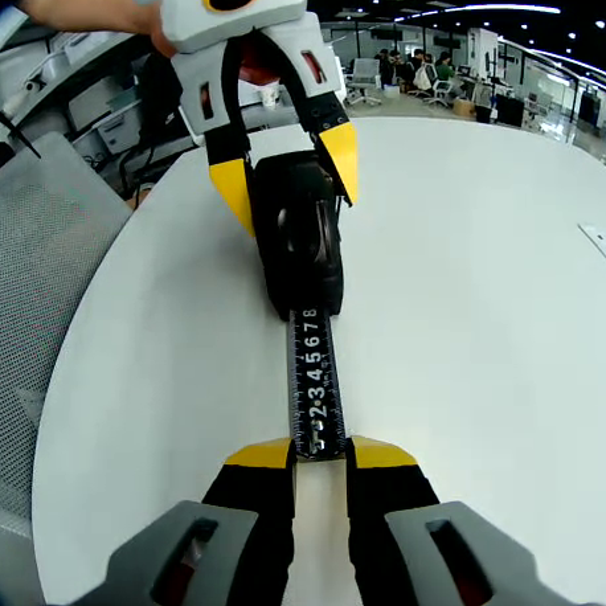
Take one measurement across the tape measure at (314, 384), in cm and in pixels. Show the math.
Physical size ≈ 2.2 cm
Edge pixels: (290, 388), (337, 381)
Size in pixels = √((337 − 290)² + (388 − 381)²) = 48 px
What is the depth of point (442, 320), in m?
0.161
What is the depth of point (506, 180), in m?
0.276
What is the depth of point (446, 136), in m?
0.389
